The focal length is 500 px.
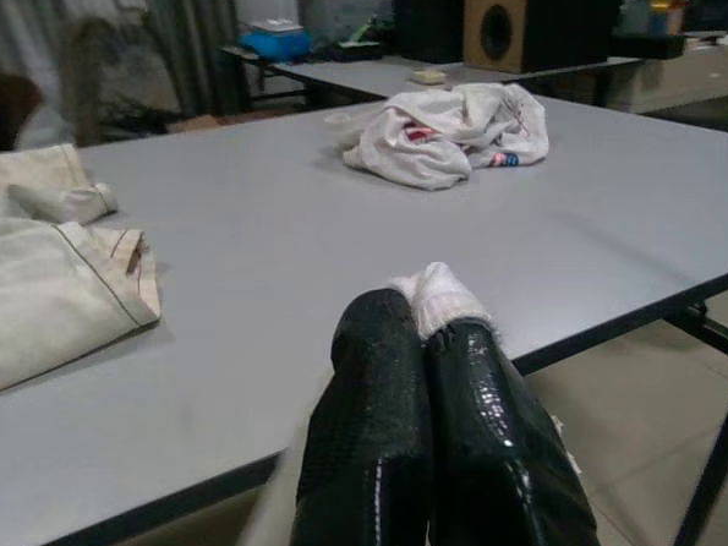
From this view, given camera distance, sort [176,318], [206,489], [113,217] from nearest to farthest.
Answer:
[206,489] < [176,318] < [113,217]

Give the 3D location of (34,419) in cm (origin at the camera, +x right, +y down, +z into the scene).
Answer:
(-16.5, 7.3, 25.2)

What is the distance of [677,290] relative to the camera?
32.5 centimetres

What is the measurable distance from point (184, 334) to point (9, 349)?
0.09 m

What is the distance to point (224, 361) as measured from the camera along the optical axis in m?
0.28

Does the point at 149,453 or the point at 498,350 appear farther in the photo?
the point at 149,453

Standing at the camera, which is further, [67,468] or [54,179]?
[54,179]

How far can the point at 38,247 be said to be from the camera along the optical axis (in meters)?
0.32

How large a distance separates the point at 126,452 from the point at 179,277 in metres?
0.14

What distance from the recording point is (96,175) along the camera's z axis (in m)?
0.54

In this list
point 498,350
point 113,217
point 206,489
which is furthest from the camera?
point 113,217

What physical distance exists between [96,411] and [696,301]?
0.38 meters

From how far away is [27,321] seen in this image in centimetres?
28.4

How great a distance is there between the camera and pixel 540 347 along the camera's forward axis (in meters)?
0.28

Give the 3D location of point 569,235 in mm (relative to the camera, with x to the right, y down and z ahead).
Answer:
(165, -30, 396)

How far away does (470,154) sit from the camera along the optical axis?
1.818ft

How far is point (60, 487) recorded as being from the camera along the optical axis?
22.0 cm

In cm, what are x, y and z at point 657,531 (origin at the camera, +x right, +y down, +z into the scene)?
(52.7, 46.5, 87.2)

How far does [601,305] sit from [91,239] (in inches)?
13.32

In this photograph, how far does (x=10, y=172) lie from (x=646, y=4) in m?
1.27

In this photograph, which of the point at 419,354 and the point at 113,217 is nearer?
the point at 419,354

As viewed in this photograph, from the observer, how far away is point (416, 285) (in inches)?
3.71

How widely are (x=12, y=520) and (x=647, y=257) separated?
404mm
